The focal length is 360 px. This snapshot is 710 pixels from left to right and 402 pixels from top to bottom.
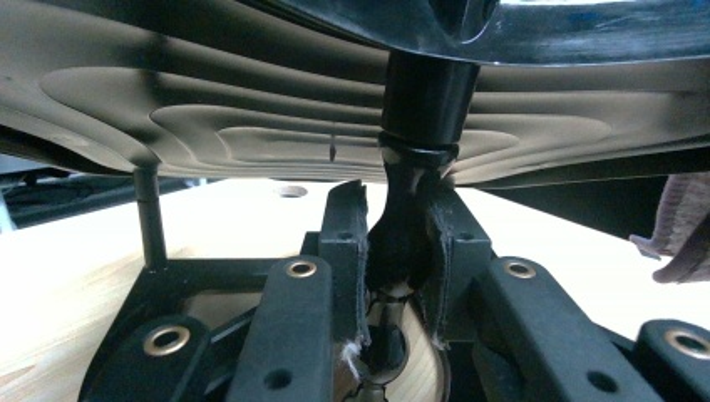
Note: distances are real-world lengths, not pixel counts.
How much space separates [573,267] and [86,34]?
0.475m

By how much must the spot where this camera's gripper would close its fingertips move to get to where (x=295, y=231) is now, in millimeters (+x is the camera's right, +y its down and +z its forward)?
(-78, 27, 303)

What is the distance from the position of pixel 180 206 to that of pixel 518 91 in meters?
0.434

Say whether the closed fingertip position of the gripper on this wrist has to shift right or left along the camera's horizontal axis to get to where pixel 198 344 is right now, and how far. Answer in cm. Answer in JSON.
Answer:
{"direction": "left", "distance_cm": 3.4}

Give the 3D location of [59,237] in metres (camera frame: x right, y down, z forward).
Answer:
(-0.289, 0.035, 0.352)

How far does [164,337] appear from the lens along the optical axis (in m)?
0.060

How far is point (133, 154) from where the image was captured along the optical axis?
16.4cm

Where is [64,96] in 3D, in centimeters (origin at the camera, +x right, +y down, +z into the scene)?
(-6.7, -2.4, 8.3)

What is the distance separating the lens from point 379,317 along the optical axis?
102 mm

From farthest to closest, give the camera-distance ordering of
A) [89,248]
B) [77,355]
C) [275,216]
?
[275,216] > [89,248] > [77,355]

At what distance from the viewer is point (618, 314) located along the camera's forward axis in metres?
0.343

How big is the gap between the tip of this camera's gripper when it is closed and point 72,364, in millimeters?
243

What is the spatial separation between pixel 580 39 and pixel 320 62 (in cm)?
4.9

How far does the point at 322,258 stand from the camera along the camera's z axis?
0.080 metres

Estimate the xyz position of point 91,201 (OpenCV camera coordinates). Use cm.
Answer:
(-119.0, 0.1, 162.5)

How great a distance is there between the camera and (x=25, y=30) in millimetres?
60

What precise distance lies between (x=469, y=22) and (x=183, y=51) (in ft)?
0.175

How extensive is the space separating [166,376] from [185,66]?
0.192ft

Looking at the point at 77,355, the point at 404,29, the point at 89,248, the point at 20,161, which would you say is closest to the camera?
the point at 404,29

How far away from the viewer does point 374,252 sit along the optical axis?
0.094 m

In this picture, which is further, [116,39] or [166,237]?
[166,237]

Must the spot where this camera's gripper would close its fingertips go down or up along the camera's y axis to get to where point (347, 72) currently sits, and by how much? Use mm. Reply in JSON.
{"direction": "up", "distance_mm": 36}

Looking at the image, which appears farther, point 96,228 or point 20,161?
point 20,161

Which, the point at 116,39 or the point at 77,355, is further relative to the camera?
the point at 77,355

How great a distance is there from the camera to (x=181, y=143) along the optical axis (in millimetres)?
146

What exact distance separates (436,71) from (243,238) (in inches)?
13.88

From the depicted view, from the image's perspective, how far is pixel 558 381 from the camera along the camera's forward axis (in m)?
0.049
